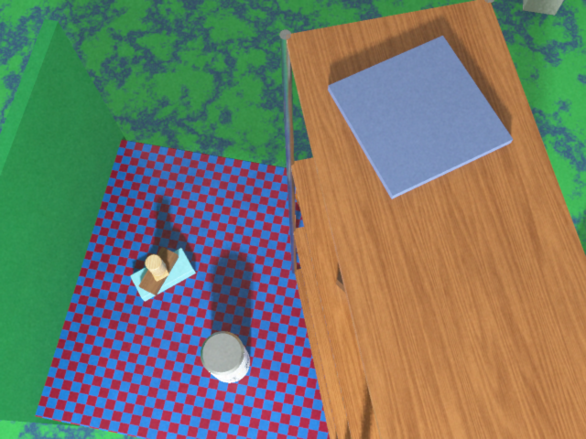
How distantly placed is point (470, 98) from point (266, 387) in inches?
28.64

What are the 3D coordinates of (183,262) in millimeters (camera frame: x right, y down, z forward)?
(-189, 74, 1101)

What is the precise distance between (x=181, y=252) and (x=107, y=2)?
1671 mm

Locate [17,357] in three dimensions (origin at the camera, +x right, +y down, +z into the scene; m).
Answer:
(-0.409, 0.205, 0.946)

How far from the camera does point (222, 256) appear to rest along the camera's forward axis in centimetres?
112.9

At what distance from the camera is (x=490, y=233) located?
41.8 centimetres

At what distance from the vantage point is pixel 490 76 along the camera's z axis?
0.46 metres

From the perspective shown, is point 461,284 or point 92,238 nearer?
point 461,284

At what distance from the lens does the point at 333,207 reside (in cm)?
42.6

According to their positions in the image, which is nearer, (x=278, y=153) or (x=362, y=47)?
(x=362, y=47)

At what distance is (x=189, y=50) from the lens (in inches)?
92.52

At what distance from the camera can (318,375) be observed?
1050 millimetres

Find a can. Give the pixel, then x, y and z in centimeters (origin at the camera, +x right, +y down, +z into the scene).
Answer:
(225, 357), at (-10.0, 20.6, 95.0)

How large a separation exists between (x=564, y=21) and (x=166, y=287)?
1.97 meters

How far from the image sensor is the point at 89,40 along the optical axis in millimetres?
2370

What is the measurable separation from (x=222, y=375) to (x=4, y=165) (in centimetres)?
42.1

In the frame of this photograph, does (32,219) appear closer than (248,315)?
Yes

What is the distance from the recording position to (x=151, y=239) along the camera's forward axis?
114.1cm

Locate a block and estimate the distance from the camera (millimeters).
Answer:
[148, 277], 1076 millimeters
